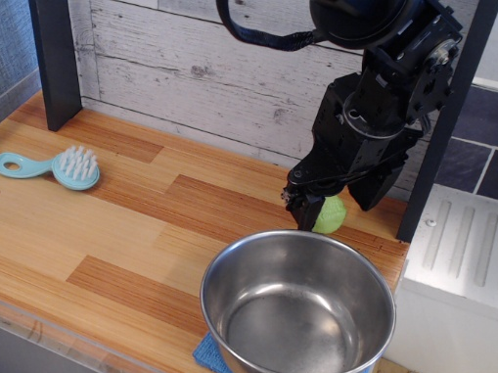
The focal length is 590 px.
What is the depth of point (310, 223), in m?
0.44
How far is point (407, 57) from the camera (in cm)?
29.7
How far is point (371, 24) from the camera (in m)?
0.25
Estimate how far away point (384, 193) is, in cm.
45.2
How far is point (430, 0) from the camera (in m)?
0.28
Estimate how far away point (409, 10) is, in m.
0.25
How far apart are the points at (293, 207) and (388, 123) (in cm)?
11.4
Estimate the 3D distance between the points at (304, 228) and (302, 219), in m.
0.01
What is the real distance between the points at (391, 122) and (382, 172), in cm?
7.7
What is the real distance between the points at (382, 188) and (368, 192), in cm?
1.8
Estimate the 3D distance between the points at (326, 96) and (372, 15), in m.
0.15
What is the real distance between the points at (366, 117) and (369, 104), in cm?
1.0
